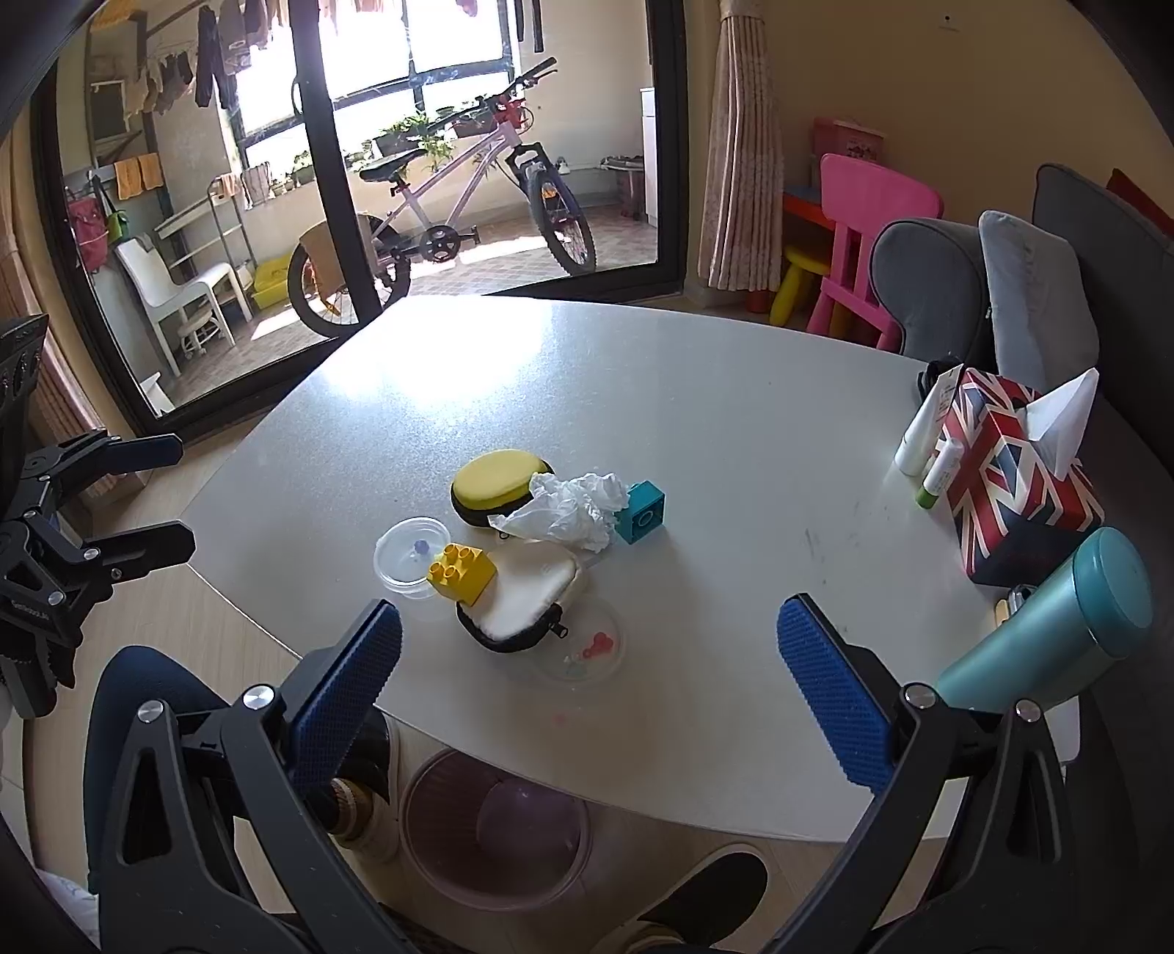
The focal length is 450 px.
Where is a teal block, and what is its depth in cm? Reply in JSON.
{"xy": [646, 501], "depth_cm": 30.2}
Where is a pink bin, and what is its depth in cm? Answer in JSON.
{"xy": [495, 839], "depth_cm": 48.6}
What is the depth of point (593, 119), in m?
2.06
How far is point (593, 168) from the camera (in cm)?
229.4
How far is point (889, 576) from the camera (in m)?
0.27
